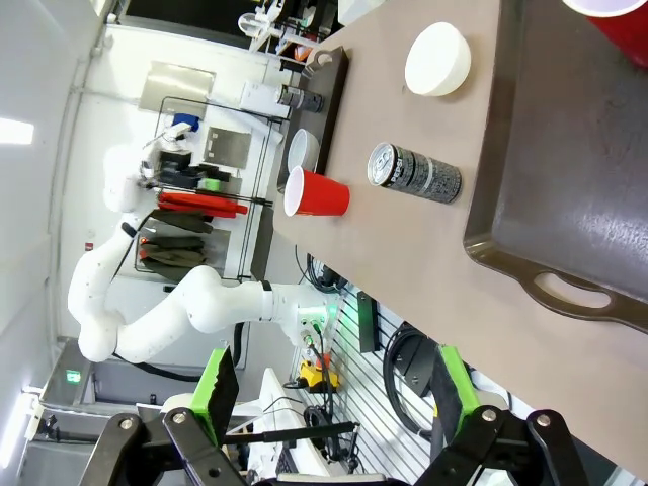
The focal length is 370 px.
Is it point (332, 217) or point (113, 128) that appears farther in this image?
point (113, 128)

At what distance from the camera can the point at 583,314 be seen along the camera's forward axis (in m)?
0.25

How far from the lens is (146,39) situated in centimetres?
323.3

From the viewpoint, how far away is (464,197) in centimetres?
43.6

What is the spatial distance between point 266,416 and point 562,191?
1087 mm

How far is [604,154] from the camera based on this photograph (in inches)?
10.27

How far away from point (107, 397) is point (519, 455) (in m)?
5.18

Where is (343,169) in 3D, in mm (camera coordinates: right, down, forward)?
(30, -169, 749)

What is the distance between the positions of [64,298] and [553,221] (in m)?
4.94

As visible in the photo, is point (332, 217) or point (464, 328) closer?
point (464, 328)

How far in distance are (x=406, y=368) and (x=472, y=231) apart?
394mm

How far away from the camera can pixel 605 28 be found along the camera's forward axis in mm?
185

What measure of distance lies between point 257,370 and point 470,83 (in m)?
4.41

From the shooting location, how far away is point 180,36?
329.1 centimetres

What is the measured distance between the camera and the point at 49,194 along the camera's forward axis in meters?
2.98

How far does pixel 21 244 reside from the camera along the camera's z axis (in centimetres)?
256.1

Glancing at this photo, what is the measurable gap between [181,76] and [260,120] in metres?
1.07

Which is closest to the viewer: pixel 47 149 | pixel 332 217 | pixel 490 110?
pixel 490 110

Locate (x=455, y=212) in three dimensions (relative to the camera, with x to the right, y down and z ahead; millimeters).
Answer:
(160, -50, 449)

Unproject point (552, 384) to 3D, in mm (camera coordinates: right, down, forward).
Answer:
(213, 127, 291)

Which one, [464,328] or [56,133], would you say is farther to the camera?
[56,133]

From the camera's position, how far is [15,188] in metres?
2.26

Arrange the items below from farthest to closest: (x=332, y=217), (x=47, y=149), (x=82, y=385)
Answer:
(x=82, y=385) > (x=47, y=149) > (x=332, y=217)
